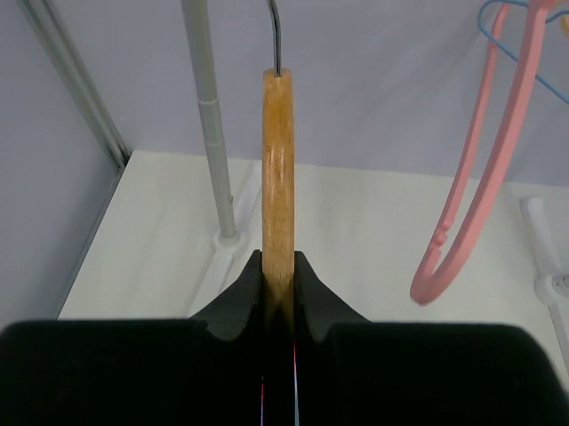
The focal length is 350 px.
depth difference (the surface at (x=107, y=214) farther than the surface at (x=507, y=86)):
4.4 inches
the surface at (x=465, y=349) camera range:
1.3 inches
lens-to-surface at (x=4, y=303) distance:
18.9 inches
the surface at (x=465, y=349) to the surface at (x=507, y=86) straight line:
24.5 inches
